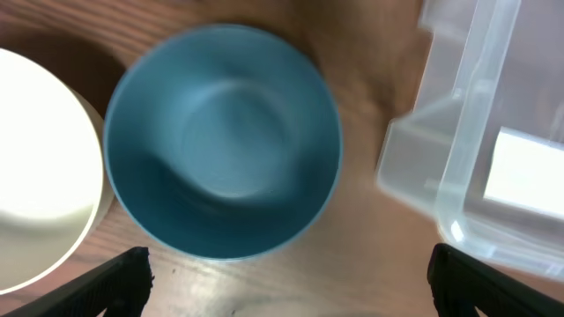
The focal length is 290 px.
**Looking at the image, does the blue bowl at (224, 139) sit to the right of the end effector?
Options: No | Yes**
No

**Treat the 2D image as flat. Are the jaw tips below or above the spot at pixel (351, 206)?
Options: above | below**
below

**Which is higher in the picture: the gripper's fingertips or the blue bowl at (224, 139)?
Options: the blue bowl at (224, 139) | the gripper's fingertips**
the blue bowl at (224, 139)

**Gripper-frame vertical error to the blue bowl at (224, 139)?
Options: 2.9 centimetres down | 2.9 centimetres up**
2.9 centimetres down

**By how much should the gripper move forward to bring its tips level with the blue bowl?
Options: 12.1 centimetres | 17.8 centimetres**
17.8 centimetres

